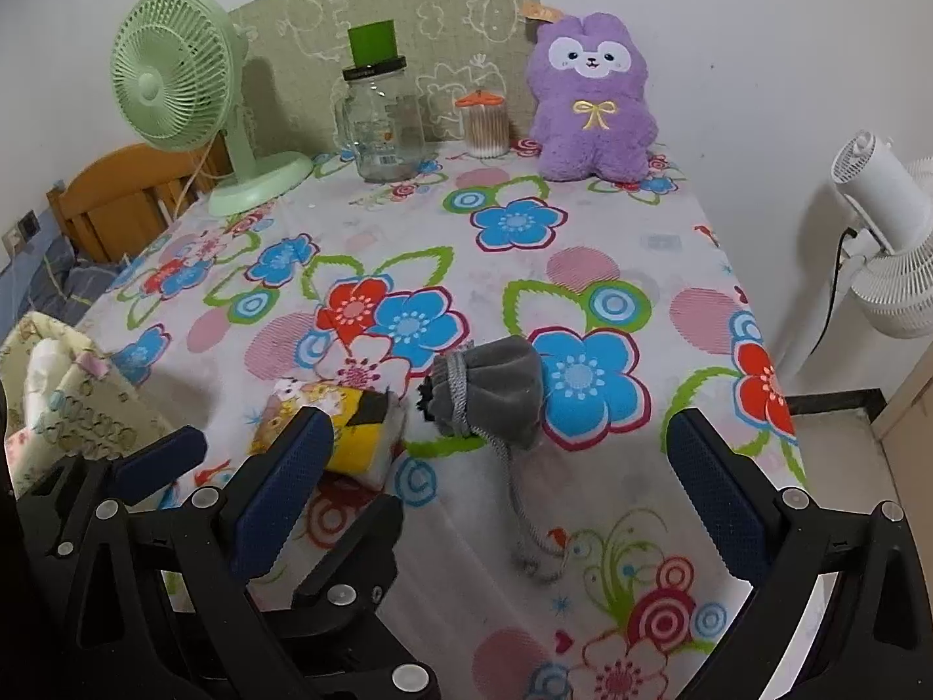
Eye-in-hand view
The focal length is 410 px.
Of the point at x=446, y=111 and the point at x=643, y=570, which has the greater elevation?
The point at x=446, y=111 is higher.
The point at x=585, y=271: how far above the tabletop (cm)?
Its height is 0.0 cm.
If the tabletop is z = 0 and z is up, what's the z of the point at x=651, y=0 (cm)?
It's 19.9 cm up.
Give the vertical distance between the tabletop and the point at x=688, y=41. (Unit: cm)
Its height is 14.8 cm.
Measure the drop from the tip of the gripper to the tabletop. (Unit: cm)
I'd estimate 6.7 cm.
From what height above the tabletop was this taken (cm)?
It's 17.9 cm up.
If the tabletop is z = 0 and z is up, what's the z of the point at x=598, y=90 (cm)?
Its height is 9.3 cm.
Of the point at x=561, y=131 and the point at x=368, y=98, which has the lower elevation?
It's the point at x=561, y=131.
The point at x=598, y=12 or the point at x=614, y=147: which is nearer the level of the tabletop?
The point at x=614, y=147 is lower.
